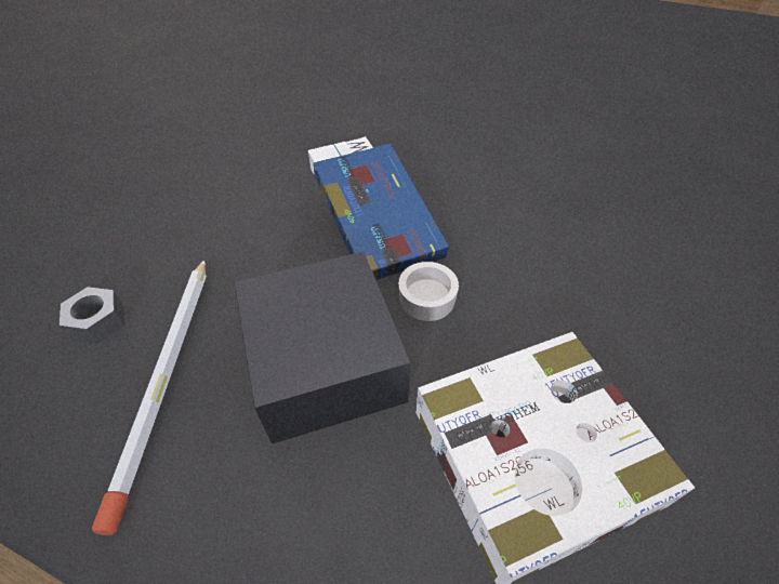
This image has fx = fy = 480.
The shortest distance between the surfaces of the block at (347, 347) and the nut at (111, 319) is 0.068m.
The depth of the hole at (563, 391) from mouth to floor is 0.010m.
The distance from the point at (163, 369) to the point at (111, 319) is 0.046m.
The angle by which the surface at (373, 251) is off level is 11 degrees.
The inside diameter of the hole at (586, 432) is 0.008m.
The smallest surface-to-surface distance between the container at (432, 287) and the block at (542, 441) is 0.045m.
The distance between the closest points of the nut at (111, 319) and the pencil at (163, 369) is 0.028m.
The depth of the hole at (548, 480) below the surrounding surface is 0.011m.
